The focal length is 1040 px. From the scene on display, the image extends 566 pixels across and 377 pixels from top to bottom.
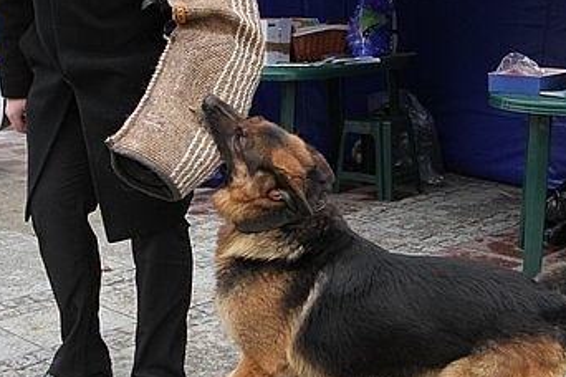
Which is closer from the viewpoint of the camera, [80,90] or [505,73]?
[80,90]

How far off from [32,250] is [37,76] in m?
2.77

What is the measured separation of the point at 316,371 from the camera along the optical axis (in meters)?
3.11

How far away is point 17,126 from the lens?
376 centimetres

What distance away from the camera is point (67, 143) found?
3.58 metres

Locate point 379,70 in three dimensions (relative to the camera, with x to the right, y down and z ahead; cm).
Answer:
(69, -85, 742)

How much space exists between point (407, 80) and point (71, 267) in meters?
5.00

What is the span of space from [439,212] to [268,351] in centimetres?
388

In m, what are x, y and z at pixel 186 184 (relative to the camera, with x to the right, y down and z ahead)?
(-0.29, -0.01, 3.10)

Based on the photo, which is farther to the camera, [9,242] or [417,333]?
[9,242]

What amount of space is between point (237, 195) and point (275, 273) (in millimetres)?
270

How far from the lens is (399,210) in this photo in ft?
22.8

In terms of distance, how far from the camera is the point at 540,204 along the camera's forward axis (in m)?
5.30

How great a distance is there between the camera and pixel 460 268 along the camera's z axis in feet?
10.3

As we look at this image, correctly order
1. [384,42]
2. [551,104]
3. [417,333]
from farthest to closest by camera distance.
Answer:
[384,42], [551,104], [417,333]

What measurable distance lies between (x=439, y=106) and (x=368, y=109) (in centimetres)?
56

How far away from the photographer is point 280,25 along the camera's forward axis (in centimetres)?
718

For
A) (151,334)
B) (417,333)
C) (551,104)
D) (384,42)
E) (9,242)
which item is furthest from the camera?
(384,42)

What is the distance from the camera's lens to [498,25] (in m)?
7.59

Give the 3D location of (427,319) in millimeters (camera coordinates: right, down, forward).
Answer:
(412, 373, 2976)

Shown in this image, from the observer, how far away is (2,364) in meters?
4.34

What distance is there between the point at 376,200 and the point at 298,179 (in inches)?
168
